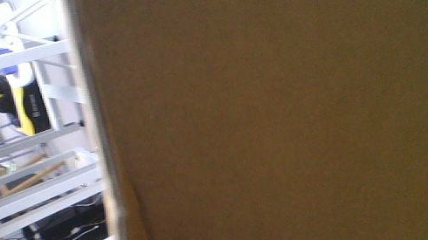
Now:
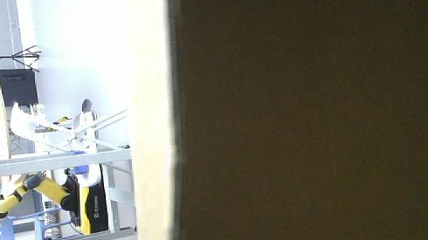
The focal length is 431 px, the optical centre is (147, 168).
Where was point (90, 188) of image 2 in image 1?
[24, 88]
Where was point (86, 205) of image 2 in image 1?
[23, 106]
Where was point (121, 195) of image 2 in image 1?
[59, 91]
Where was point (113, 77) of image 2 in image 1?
out of view
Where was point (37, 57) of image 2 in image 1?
out of view
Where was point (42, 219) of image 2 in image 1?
out of view
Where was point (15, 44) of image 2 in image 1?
out of view
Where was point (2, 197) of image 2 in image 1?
out of view
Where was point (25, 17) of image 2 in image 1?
out of view
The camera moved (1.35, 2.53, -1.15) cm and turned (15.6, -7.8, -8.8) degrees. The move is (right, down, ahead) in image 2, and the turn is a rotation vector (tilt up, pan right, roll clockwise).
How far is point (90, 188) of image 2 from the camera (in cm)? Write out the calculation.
Same point in image 1: (24, 88)
Lens distortion: small
Corrected for the turn = (24, 88) rotated by (-15.6, 7.8, 8.8) degrees = (91, 194)
Parallax in y = 194 − 188 = 6 px, too small to triangulate
Depth by eye ≈ 291.6 cm
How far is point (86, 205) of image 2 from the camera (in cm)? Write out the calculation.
Same point in image 1: (23, 106)
Lens distortion: small
Corrected for the turn = (23, 106) rotated by (-15.6, 7.8, 8.8) degrees = (87, 211)
Parallax in y = 211 − 205 = 6 px, too small to triangulate
Depth by eye ≈ 293.4 cm
